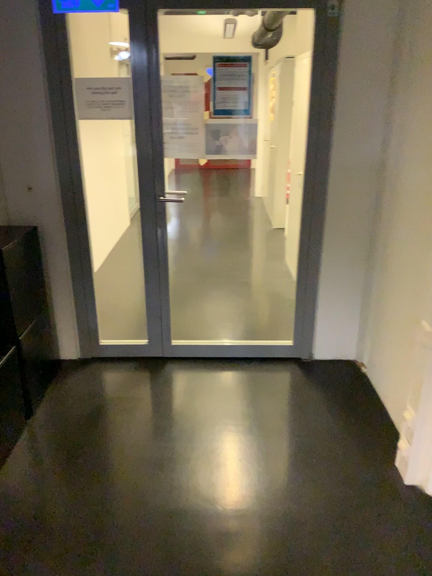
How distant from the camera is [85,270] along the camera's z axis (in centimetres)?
289

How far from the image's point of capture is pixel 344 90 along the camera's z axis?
8.17 ft

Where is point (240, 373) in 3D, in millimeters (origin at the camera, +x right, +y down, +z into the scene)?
(158, 564, 2943)

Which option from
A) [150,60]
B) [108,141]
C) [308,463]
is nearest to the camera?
[308,463]

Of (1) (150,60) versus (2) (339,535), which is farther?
(1) (150,60)

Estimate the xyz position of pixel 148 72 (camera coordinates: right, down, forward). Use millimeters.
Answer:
(-346, -1090, 2490)

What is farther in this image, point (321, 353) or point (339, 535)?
point (321, 353)

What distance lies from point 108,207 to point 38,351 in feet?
6.89

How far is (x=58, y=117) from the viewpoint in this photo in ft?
8.40

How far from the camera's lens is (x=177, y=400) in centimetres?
266

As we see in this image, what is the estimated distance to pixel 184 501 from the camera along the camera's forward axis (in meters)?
1.98

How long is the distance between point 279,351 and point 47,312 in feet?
4.85

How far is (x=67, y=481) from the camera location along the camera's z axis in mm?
2080

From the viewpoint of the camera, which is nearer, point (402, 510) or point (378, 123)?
point (402, 510)

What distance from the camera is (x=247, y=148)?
2.62 metres

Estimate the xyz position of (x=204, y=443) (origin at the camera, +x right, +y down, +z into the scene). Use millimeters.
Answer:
(-50, 783, 2322)

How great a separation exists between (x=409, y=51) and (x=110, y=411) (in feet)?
7.59

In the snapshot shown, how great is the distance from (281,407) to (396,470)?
662 millimetres

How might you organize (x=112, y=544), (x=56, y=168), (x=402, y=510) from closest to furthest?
(x=112, y=544), (x=402, y=510), (x=56, y=168)

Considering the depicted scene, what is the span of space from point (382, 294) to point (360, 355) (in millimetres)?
530

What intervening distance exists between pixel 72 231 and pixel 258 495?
175cm

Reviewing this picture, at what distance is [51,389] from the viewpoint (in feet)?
8.96

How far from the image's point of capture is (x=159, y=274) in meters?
2.89
